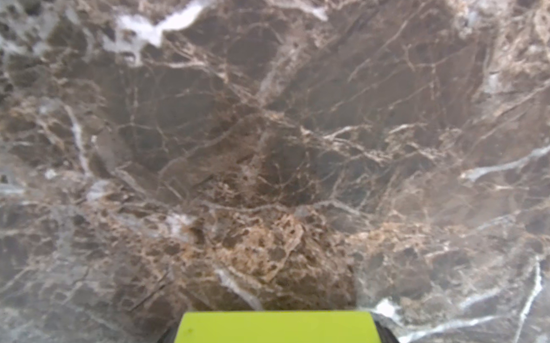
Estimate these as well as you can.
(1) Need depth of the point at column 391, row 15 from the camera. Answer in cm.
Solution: 8.7 centimeters
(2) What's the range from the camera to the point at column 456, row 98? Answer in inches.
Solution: 3.7 inches
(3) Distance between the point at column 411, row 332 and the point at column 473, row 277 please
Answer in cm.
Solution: 3.0 centimeters
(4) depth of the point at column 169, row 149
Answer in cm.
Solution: 8.4 centimeters
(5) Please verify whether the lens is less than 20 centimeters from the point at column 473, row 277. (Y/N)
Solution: Y
